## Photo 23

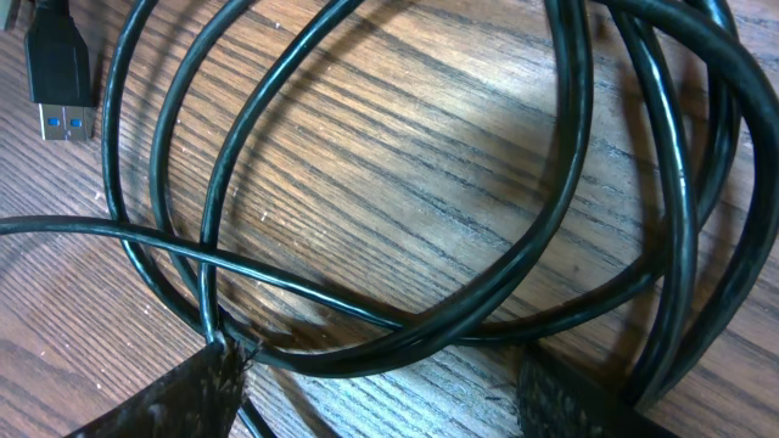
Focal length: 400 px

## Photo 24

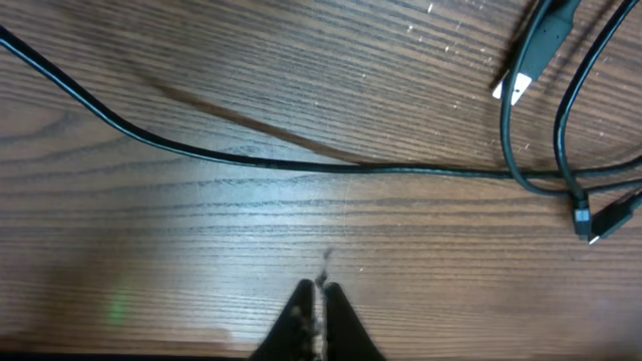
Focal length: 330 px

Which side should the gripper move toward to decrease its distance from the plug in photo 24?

right

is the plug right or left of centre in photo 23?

left

